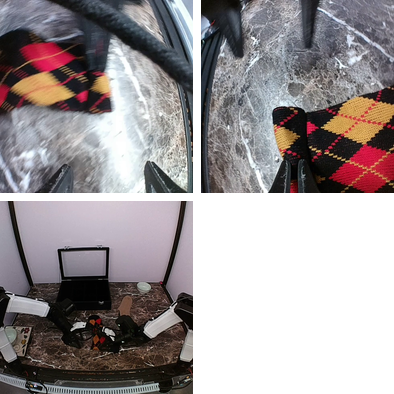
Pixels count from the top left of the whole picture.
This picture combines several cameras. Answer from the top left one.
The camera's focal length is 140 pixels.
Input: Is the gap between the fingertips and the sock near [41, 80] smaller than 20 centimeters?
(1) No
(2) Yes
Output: (2)
